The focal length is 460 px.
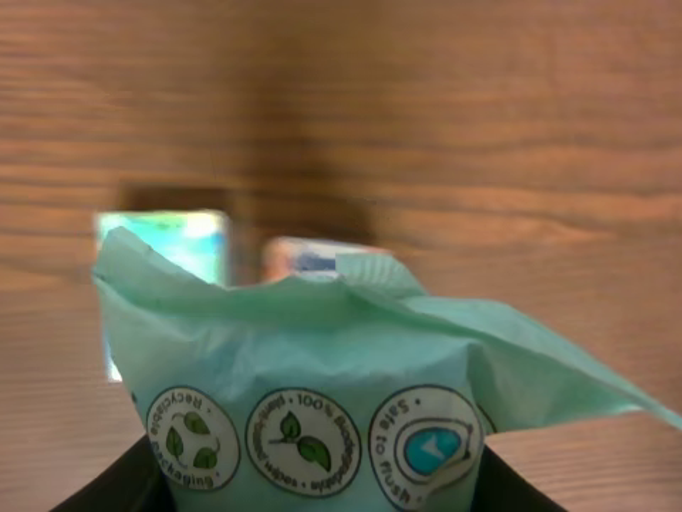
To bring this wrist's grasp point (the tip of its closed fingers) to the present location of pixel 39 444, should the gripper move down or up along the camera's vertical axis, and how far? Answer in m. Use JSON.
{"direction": "down", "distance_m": 0.058}

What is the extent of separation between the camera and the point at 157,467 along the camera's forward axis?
6.6cm

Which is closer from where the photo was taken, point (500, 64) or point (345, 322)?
point (345, 322)

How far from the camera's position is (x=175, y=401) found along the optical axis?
0.064 metres

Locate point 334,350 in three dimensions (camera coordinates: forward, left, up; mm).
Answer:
(63, 1, -13)

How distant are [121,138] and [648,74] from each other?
0.278 m

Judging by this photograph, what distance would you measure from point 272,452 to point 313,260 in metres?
0.144

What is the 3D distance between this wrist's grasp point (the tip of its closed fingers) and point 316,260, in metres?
0.112

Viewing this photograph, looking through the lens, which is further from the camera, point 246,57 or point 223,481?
point 246,57

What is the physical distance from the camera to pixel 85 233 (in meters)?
0.213

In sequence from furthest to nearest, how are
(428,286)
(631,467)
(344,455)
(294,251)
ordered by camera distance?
(631,467) > (428,286) > (294,251) > (344,455)

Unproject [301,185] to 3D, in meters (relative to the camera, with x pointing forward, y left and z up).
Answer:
(0.230, 0.020, 0.035)

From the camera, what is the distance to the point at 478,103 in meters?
0.244

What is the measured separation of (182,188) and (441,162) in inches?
5.16

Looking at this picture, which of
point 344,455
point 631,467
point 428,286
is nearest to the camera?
point 344,455

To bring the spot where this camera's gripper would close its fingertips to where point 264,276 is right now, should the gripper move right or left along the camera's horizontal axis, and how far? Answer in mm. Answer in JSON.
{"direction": "left", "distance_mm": 30}

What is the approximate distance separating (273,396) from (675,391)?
0.944ft

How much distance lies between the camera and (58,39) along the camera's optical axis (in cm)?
20.9

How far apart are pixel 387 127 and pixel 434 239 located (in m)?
0.062

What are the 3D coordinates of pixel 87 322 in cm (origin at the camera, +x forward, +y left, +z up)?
(21.4, 12.3, -3.2)

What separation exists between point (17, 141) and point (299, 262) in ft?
0.482

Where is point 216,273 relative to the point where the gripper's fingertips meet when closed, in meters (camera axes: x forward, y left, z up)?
(0.104, 0.046, 0.026)

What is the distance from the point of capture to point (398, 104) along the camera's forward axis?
238 millimetres

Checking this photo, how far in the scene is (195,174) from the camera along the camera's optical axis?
22.1 cm

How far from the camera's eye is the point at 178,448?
0.064m

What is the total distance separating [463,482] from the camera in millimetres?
60

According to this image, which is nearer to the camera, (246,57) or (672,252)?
(246,57)
